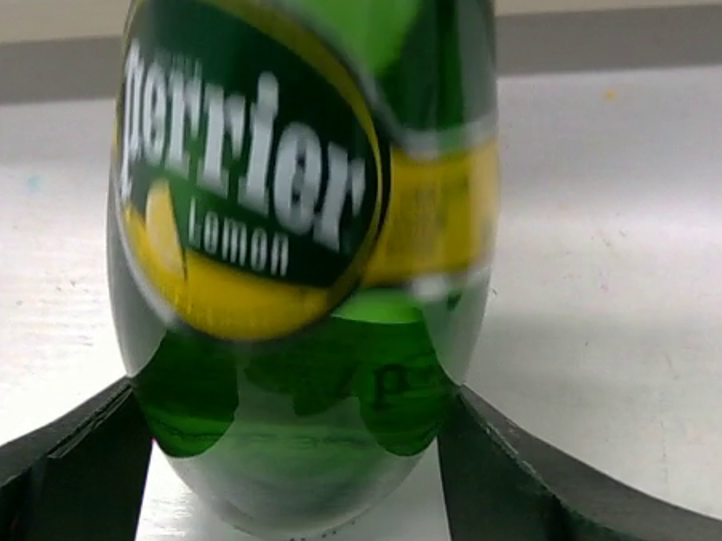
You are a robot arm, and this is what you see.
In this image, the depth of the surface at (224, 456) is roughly 10.8 cm.
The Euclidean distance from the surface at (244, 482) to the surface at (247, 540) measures 7.1 cm.
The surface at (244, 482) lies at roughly 11.2 cm from the camera.
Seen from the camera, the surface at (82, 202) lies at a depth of 21.2 cm.
